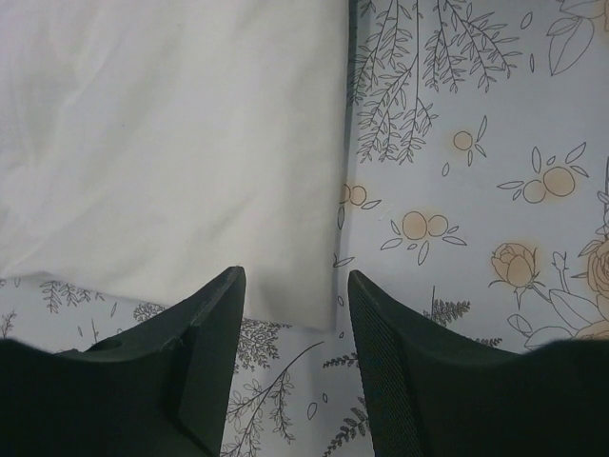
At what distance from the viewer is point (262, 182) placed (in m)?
0.187

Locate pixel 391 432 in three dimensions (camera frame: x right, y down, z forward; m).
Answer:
(0.021, 0.043, 0.080)

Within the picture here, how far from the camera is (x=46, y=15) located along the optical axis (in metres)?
0.227

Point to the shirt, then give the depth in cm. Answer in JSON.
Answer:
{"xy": [172, 143], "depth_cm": 20.1}

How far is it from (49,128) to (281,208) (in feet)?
0.511

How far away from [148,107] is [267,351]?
0.147 m

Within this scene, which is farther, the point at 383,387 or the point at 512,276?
the point at 512,276

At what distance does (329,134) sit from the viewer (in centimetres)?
17.9

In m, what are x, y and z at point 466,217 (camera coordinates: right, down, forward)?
(0.074, -0.006, 0.163)

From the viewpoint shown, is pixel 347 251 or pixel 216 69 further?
pixel 216 69

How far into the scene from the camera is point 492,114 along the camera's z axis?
16.1 cm

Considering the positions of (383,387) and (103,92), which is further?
(103,92)

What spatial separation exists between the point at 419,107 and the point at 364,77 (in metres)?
0.029

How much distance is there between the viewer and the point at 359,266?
6.84 inches

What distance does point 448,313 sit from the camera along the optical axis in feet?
0.535

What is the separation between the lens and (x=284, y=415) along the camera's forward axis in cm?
18.0

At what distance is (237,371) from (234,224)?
74mm

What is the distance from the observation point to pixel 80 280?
214 millimetres
